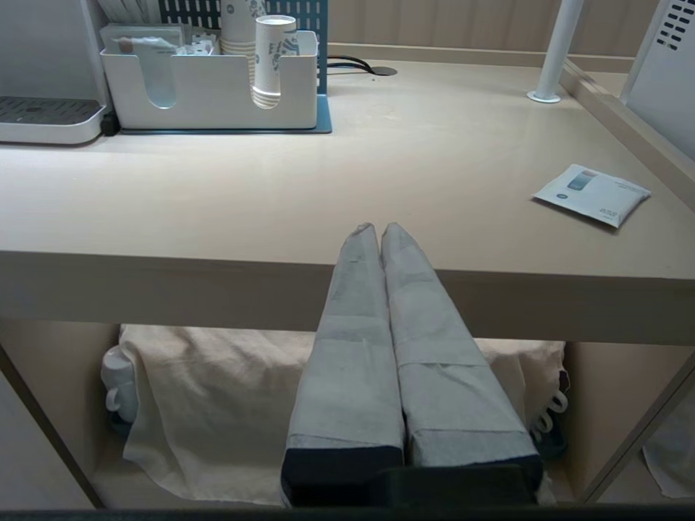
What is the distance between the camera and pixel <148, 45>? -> 60.3 cm
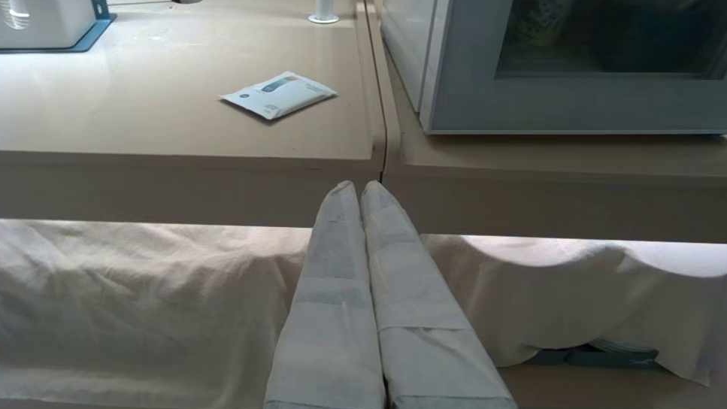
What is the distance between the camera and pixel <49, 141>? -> 52.0 cm
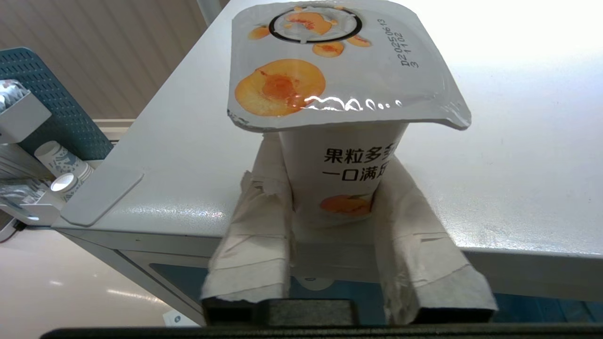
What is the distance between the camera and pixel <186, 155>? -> 17.6 cm
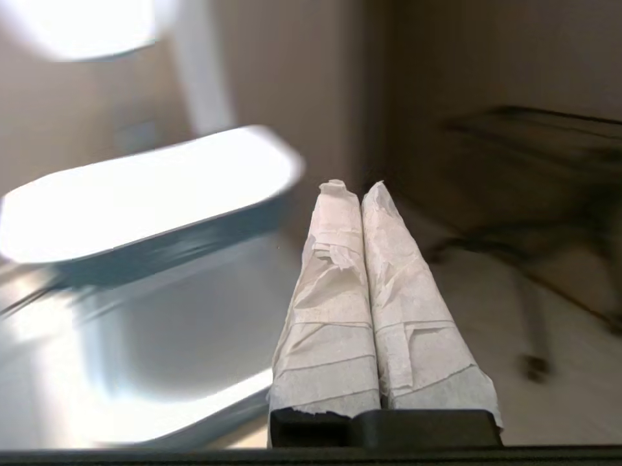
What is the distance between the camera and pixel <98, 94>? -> 81.7 cm
